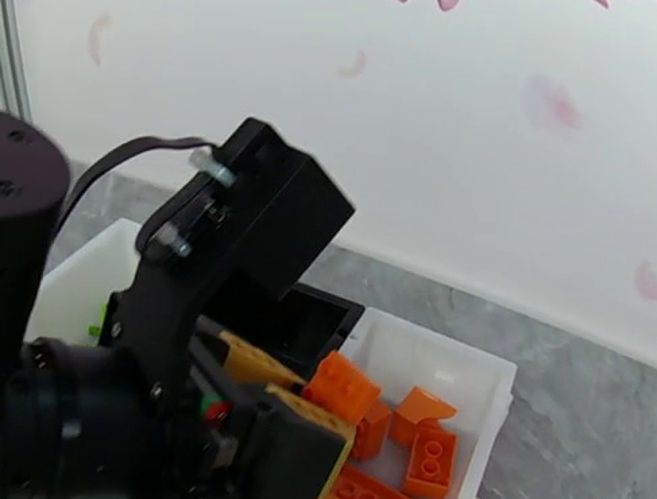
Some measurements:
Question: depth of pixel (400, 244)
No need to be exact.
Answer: 614 mm.

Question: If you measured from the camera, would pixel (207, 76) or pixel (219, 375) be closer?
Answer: Pixel (219, 375).

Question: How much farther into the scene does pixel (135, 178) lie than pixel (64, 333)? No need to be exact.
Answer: 264 mm.

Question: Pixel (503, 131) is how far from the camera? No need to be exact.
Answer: 503 mm.

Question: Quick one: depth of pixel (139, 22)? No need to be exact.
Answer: 617 mm.

